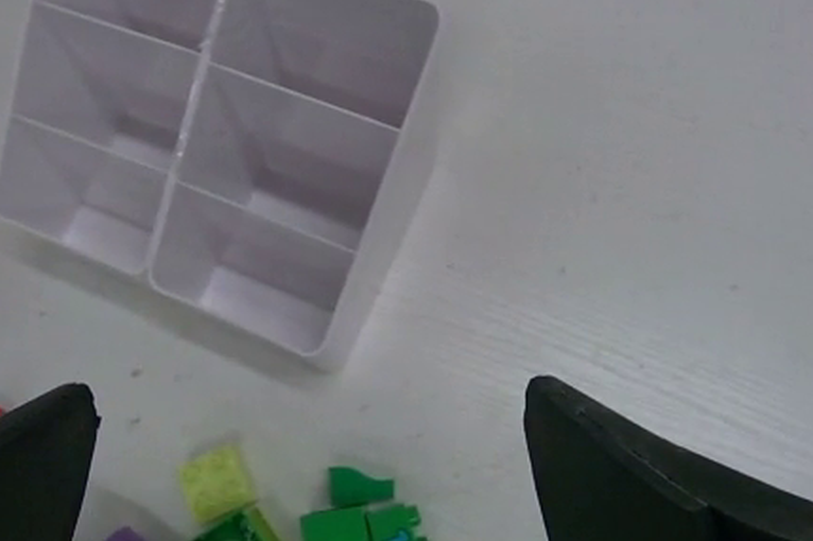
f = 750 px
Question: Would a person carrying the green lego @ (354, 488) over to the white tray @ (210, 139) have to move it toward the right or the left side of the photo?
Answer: Left

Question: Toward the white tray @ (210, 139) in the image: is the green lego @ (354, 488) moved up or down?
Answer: Up

